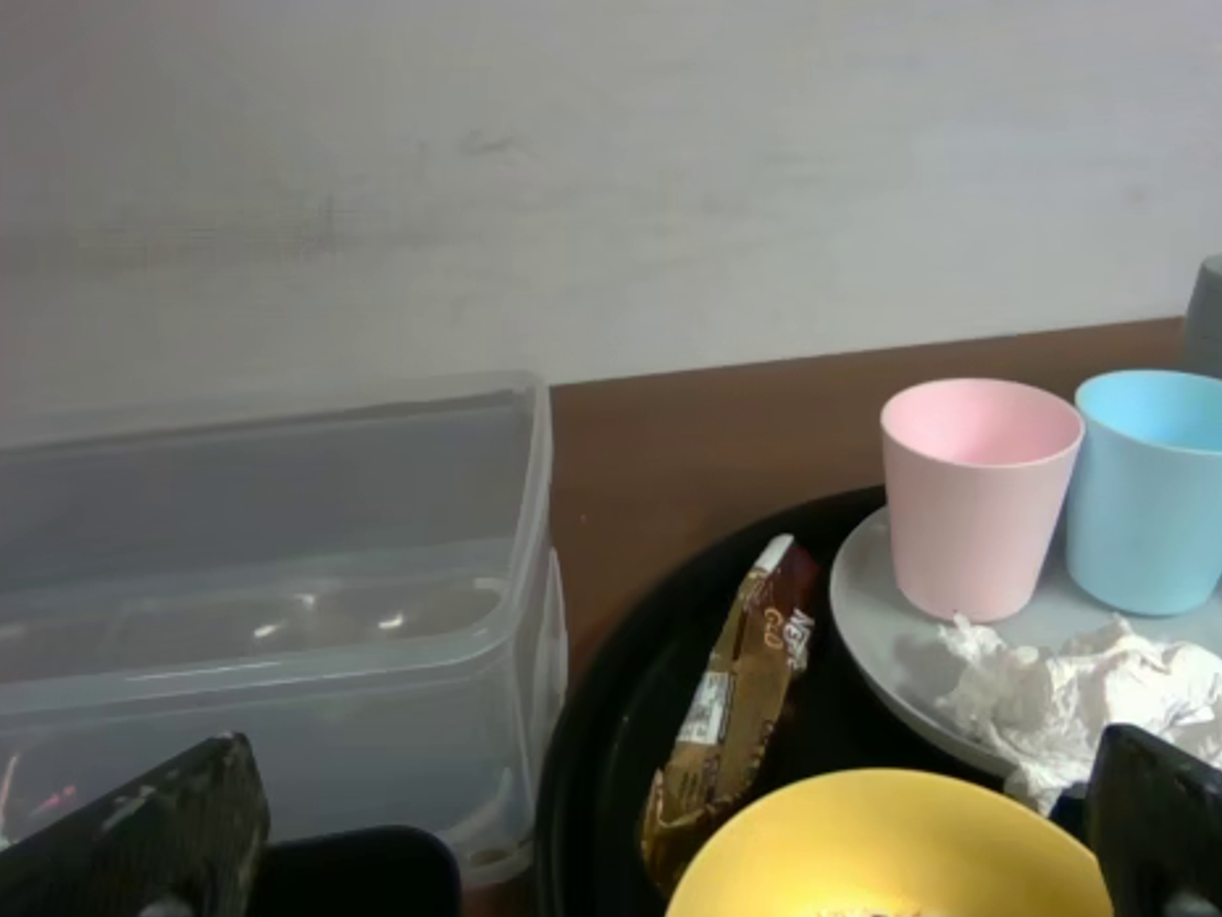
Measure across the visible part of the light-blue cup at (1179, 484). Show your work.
True span ≈ 10.0 cm
Opposite edges: (1169, 613), (1188, 375)
Apparent span = √((1188 - 1169)² + (613 - 375)²) = 239 px
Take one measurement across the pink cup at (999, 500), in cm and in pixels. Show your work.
True span ≈ 6.4 cm
Opposite edges: (889, 500), (1063, 500)
Apparent span = 1063 - 889 = 174 px
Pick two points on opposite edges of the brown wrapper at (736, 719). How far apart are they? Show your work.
True span ≈ 3.1 cm
Opposite edges: (694, 701), (771, 735)
Apparent span = √((771 - 694)² + (735 - 701)²) = 84 px
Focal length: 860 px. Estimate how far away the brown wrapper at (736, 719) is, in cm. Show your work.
Depth = focal length × true span / apparent span = 860 × 3.1 / 84 = 31.7 cm
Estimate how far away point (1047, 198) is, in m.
0.61
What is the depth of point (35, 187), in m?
0.52
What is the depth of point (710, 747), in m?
0.30
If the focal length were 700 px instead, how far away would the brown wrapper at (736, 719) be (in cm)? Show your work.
Depth = focal length × true span / apparent span = 700 × 3.1 / 84 = 25.8 cm
